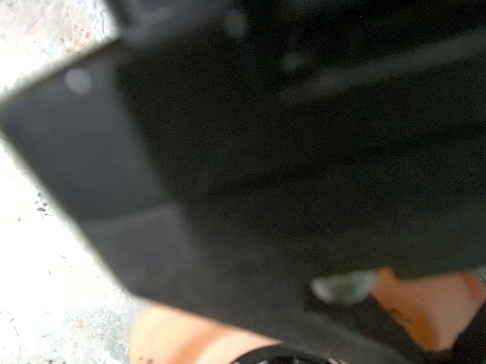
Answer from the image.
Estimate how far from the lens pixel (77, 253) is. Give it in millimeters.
171
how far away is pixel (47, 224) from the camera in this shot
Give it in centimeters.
17.0
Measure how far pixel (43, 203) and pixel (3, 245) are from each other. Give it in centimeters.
2.6
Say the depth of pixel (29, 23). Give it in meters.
0.169
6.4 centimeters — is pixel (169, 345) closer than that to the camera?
no
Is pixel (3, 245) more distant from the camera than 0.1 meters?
yes
